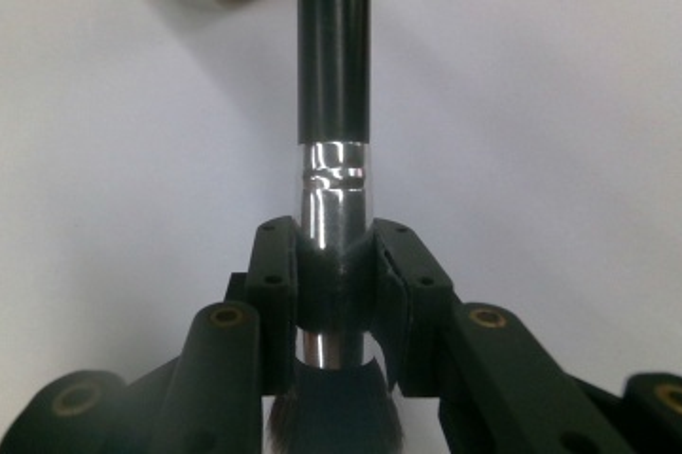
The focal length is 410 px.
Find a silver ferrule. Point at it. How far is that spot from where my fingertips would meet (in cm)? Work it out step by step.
Where the fingertips would meet: pixel (327, 250), depth ≈ 11.2 cm
Silver ferrule: pixel (336, 203), depth ≈ 7.5 cm
Ahead = object depth − fingertip depth = 7.5 − 11.2 = -3.7 cm
Right of the fingertips ≈ -0.1 cm
Down from the fingertips ≈ -1.1 cm
Straight-line distance = √(ahead² + right² + down²) = √((-3.7)² + (-0.1)² + (-1.1)²) = 3.9 cm
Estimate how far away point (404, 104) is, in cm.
17.4
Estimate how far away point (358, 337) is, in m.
0.086
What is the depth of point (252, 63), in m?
0.187
